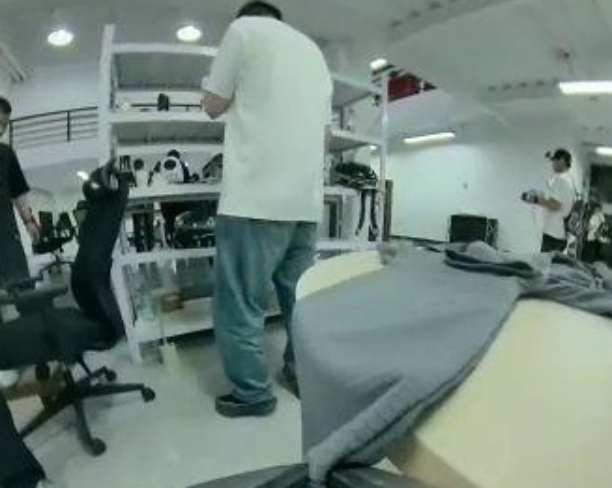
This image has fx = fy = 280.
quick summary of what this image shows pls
A wide-angle indoor view of a bright workspace where a man in a white T-shirt and jeans faces metal shelving, with an office chair to the left, grey fabric over a pale yellow surface in the right foreground, and other people in the background.
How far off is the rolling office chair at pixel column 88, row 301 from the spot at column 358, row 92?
232.6 cm
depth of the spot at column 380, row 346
15.1 cm
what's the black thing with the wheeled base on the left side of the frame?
an office chair
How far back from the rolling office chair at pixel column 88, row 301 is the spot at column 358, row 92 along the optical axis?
122.4 cm
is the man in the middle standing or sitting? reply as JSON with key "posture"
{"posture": "standing"}
